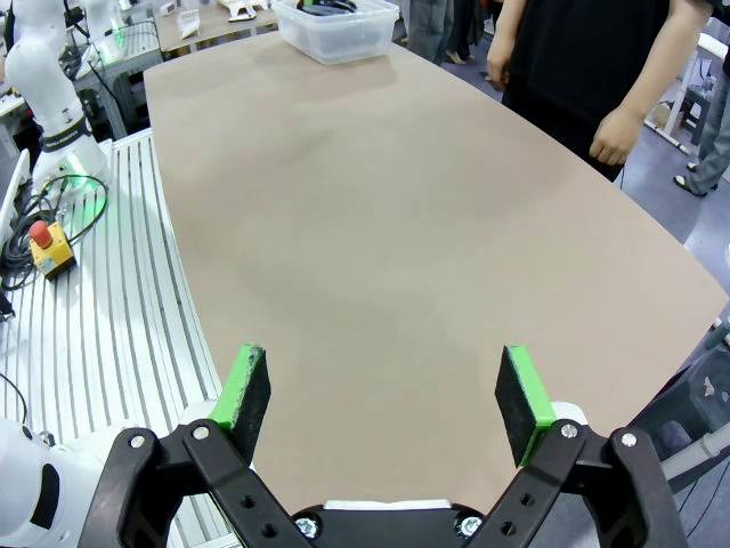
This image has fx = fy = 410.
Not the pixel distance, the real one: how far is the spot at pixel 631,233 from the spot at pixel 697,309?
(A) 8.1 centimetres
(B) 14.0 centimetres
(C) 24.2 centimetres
(B)
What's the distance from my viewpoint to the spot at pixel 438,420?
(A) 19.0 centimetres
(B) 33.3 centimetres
(B)
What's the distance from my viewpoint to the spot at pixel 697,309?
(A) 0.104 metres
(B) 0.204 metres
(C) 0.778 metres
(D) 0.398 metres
(D)
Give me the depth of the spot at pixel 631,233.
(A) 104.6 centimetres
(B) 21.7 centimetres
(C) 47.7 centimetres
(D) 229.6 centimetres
(C)
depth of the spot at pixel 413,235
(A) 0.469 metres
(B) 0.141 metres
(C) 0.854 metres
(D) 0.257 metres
(A)
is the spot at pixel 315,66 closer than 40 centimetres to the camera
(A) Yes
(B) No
(B)
